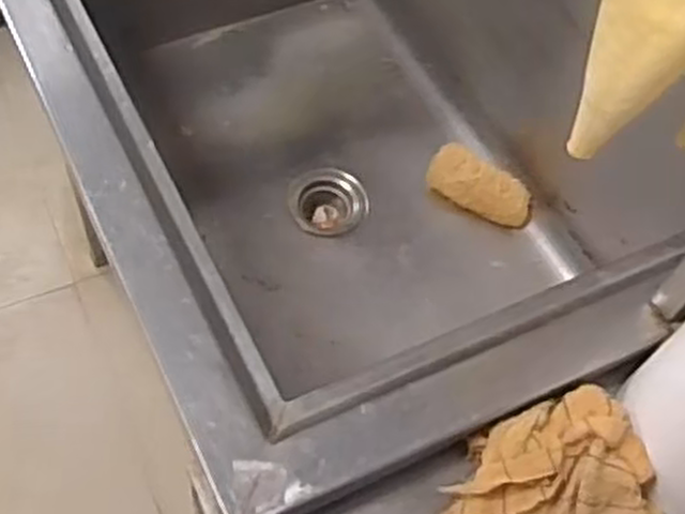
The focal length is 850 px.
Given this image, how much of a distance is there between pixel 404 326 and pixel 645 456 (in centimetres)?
52.9

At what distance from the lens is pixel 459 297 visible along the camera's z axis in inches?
47.18

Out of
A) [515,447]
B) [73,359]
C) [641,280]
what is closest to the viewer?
[515,447]

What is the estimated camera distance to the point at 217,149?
4.288 feet

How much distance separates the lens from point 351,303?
119.1cm

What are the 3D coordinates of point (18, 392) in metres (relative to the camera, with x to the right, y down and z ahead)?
(-0.574, 0.240, 1.482)

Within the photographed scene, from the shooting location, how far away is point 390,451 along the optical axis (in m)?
0.64

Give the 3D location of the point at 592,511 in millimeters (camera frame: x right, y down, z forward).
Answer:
(188, 192, 654)

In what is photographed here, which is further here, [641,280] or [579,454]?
[641,280]

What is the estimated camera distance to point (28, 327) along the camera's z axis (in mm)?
1554

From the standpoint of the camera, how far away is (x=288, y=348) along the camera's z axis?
3.743 ft

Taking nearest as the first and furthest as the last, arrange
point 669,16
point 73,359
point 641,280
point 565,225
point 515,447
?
point 669,16
point 515,447
point 641,280
point 565,225
point 73,359

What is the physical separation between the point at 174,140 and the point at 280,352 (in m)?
0.39

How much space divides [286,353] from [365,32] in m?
0.62

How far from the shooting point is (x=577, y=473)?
65.9cm

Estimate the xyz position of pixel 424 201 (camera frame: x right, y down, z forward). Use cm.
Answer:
(12.2, -8.3, 128.3)

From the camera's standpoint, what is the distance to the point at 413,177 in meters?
1.31

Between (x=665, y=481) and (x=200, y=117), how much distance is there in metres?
0.91

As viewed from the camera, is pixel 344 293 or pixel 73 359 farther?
pixel 73 359

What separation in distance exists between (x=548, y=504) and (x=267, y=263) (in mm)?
637

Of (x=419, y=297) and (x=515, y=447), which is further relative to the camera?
(x=419, y=297)

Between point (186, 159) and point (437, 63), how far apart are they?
1.401ft

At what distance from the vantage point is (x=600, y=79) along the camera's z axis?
0.61 m
